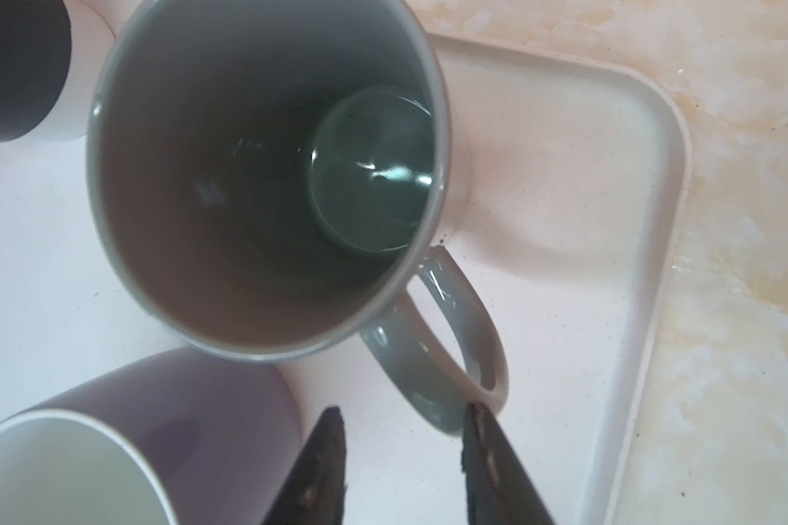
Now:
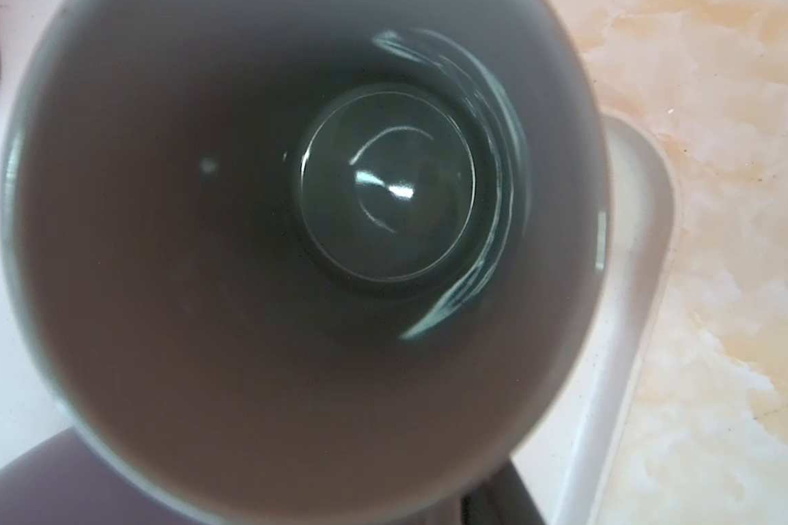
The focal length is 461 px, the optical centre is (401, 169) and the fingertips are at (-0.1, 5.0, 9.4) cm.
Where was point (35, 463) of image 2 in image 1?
[148, 362]
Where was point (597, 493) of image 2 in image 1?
[630, 430]
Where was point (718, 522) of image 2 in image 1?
[760, 468]
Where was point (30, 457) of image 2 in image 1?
[143, 360]
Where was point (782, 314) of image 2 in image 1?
out of view
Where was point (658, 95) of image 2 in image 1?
[668, 58]
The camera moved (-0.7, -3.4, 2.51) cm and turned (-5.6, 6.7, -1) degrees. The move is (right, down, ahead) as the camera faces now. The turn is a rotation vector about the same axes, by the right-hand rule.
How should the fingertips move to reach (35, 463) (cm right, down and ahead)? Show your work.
In image 1: (148, 362)
Lens distortion: small
With the camera's turn undone = (148, 362) rotated by (5.6, -6.7, 1) degrees = (81, 318)
Disparity in y = 318 - 463 = -145 px
Pixels from centre = 318 - 169 = 149 px
Depth = (focal length * move down - pixels from centre * move ahead) / disparity = (461 * (-3.4) - 149 * 2.51) / (-145) = (-1567.4 - 373.99) / (-145) = -1941.39 / (-145) = 13.4 cm
Right of the camera: about -10.7 cm
Down from the camera: about 8.0 cm
From the fingertips = (right, down, depth) - fingertips = (-10.7, 8.0, 13.4) - (-0.1, 5.0, 9.4) = (-10.6, 3.0, 4.0) cm
If I closed now, would that point be between the fingertips? no
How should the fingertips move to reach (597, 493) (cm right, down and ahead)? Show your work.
In image 1: (630, 430)
Lens distortion: small
With the camera's turn undone = (630, 430) rotated by (5.6, -6.7, 1) degrees = (554, 366)
Disparity in y = 366 - 493 = -127 px
Pixels from centre = 366 - 169 = 197 px
Depth = (focal length * move down - pixels from centre * move ahead) / disparity = (461 * (-3.4) - 197 * 2.51) / (-127) = (-1567.4 - 494.47) / (-127) = -2061.87 / (-127) = 16.2 cm
Right of the camera: about 6.9 cm
Down from the camera: about 10.7 cm
From the fingertips = (right, down, depth) - fingertips = (6.9, 10.7, 16.2) - (-0.1, 5.0, 9.4) = (7.0, 5.7, 6.8) cm
If I closed now, would that point be between the fingertips? no
